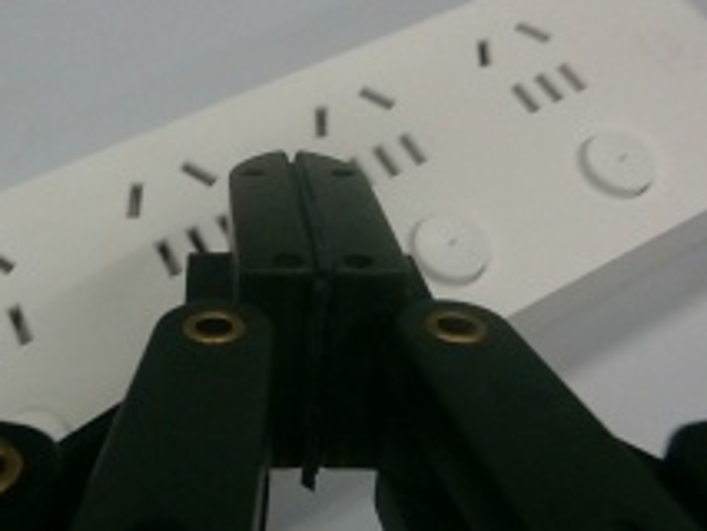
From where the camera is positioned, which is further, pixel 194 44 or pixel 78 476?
pixel 194 44

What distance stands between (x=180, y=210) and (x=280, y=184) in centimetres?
3.8

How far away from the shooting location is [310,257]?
3.44 inches

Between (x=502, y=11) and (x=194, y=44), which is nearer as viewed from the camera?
(x=502, y=11)

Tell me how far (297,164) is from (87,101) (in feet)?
0.296

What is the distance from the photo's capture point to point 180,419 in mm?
63

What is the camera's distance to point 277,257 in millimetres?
87

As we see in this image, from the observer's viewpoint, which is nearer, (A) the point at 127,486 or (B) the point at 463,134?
(A) the point at 127,486

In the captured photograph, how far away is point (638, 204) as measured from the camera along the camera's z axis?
15.4cm

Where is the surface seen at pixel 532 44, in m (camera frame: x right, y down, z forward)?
(0.040, -0.050, 0.170)

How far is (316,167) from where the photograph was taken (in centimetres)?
11.4

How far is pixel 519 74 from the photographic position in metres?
0.165

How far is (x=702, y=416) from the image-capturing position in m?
0.169

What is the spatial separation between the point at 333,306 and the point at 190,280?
0.83 inches

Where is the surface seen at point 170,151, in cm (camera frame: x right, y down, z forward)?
(-3.7, -2.3, 14.2)

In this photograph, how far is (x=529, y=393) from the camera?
0.072 metres

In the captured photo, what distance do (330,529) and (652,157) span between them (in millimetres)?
100
